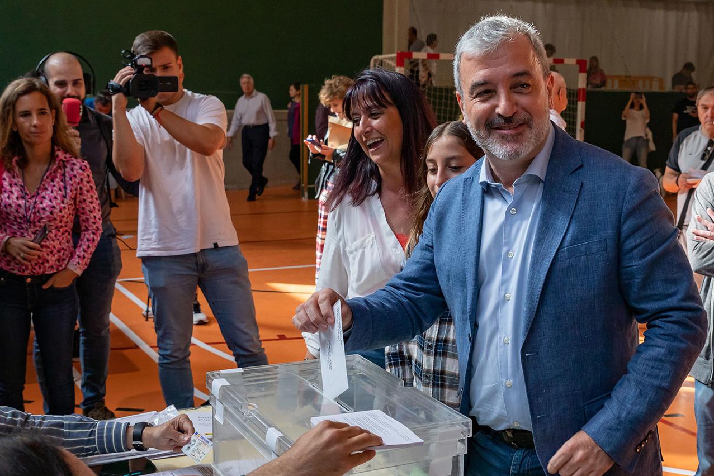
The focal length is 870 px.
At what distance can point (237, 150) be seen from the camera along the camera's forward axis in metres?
16.5

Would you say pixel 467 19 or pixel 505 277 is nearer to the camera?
pixel 505 277

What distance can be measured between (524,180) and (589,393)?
0.51 metres

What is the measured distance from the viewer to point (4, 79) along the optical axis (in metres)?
14.8

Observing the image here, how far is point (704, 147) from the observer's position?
556cm

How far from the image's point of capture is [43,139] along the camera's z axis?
4.44m

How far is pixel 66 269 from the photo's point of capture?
440 cm

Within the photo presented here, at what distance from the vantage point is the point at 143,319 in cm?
749

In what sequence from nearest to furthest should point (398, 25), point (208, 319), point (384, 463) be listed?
1. point (384, 463)
2. point (208, 319)
3. point (398, 25)

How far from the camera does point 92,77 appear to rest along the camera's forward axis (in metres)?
5.56

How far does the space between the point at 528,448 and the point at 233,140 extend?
14.9m

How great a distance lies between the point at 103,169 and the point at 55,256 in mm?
1031

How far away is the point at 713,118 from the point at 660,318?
4.08m

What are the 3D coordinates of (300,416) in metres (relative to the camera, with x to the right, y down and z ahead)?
(-0.12, 0.38, 1.82)

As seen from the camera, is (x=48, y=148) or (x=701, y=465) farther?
(x=48, y=148)

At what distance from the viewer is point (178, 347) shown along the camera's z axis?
4.23 metres

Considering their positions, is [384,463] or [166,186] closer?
[384,463]

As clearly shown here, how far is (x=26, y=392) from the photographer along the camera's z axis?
5.53 m

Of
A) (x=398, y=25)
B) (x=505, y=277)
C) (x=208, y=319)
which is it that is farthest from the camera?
(x=398, y=25)

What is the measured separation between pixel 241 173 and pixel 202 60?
2144mm

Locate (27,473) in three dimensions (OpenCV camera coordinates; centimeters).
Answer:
(-43, 31, 115)

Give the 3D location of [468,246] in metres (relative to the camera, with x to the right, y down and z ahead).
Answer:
(0.27, 0.02, 2.08)

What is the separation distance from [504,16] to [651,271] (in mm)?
706
